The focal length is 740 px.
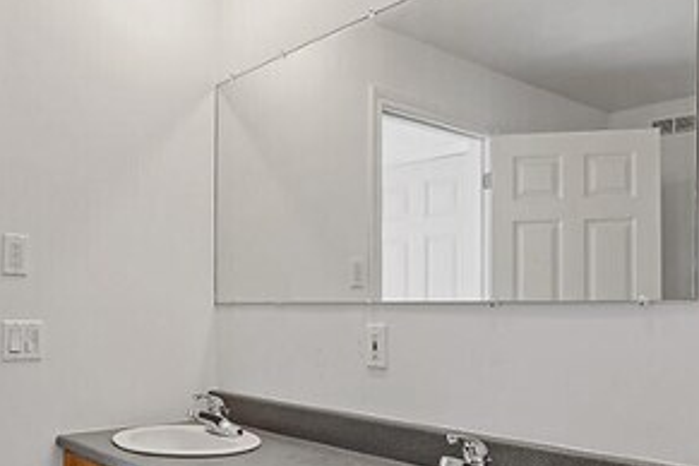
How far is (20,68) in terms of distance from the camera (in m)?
2.15

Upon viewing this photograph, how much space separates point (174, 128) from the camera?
2.51 metres

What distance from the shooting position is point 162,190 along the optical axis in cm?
245

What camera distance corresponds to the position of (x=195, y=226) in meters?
2.54

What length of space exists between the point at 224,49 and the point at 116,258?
33.0 inches

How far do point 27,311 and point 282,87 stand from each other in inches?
40.6

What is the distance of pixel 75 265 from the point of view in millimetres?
2212

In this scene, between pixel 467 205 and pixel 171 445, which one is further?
pixel 171 445

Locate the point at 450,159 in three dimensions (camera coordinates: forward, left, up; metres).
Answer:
(1.86, -0.24, 0.17)

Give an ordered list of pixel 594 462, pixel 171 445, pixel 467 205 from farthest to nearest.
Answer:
pixel 171 445 > pixel 467 205 > pixel 594 462

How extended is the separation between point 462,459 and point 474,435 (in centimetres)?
14

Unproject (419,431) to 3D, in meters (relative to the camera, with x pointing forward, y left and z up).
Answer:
(1.79, -0.17, -0.49)

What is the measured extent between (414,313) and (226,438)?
28.3 inches

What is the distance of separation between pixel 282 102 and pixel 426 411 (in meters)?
1.09

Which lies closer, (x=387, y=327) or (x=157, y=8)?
(x=387, y=327)

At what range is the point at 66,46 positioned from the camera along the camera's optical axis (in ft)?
7.42

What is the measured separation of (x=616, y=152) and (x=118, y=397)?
1609 mm

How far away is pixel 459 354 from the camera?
1771mm

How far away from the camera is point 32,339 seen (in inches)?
82.2

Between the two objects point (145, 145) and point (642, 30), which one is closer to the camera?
point (642, 30)

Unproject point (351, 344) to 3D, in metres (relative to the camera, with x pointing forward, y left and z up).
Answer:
(2.05, 0.00, -0.32)

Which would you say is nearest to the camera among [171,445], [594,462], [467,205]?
[594,462]

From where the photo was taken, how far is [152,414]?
2339mm
